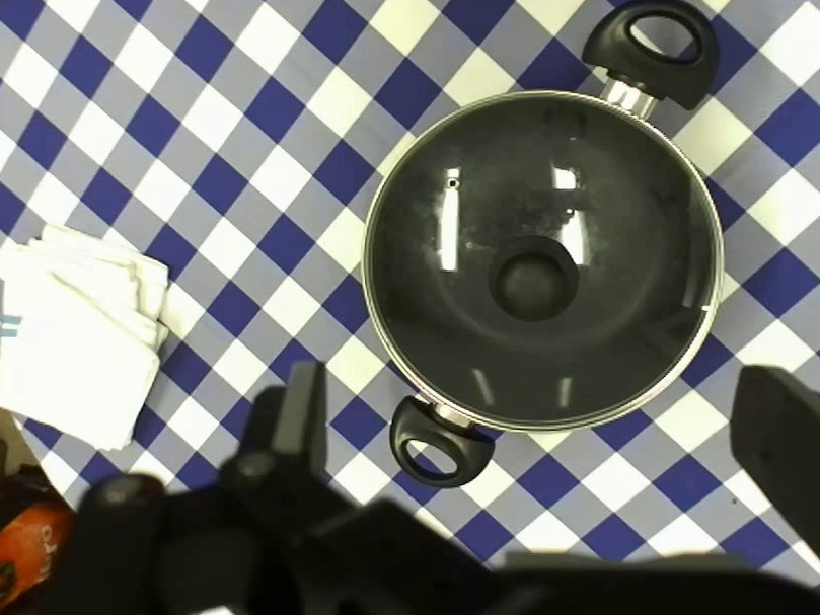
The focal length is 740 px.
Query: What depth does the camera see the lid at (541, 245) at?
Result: 48.2 cm
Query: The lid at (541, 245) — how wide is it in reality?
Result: 24.9 cm
